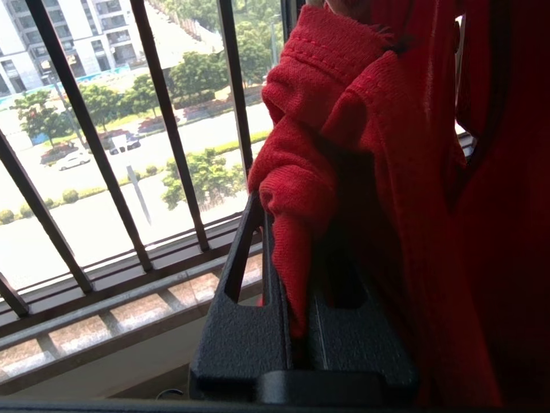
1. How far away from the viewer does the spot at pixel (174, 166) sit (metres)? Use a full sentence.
In camera coordinates, the spot at pixel (174, 166) has a depth of 0.707m.
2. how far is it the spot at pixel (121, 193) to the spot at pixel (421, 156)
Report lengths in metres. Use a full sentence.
A straight line from the spot at pixel (121, 193) to the spot at pixel (421, 156) would be 0.665m long.
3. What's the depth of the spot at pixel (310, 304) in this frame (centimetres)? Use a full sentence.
In this image, the depth of the spot at pixel (310, 304) is roughly 8.2cm.
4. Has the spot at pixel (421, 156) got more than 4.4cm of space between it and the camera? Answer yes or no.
Yes
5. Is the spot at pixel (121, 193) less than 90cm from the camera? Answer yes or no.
Yes
